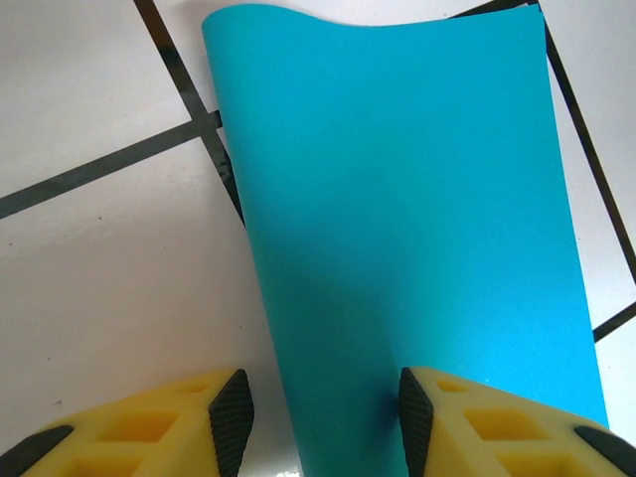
For the tool tip to get to the cyan sheet @ <396, 159>, move it 19 mm to the right, 46 mm up and 30 mm forward.
